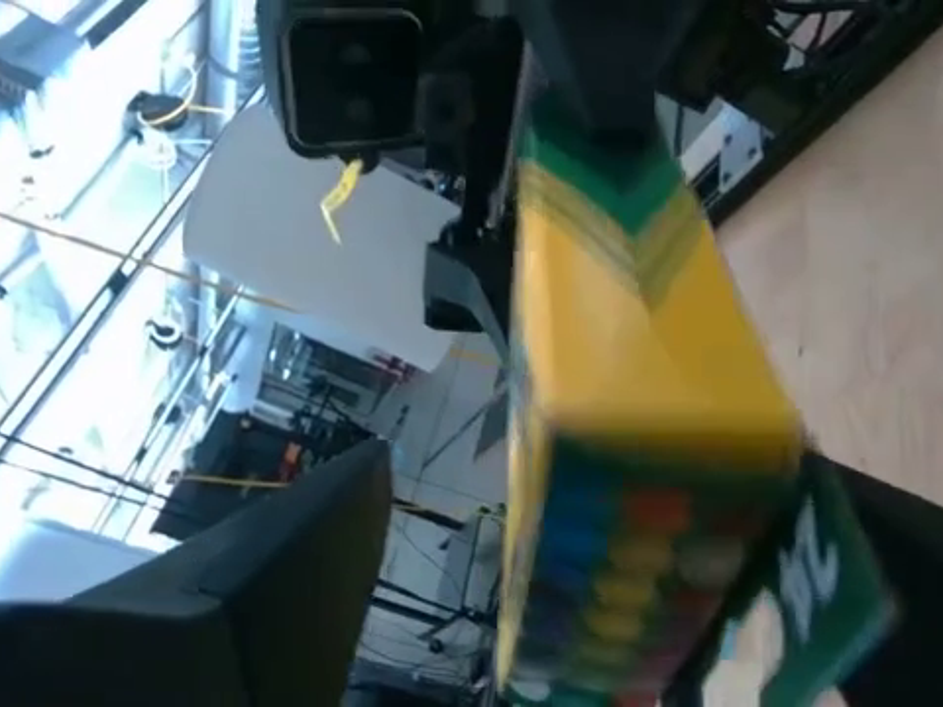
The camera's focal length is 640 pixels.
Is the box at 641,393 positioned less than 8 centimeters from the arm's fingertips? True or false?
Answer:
True.
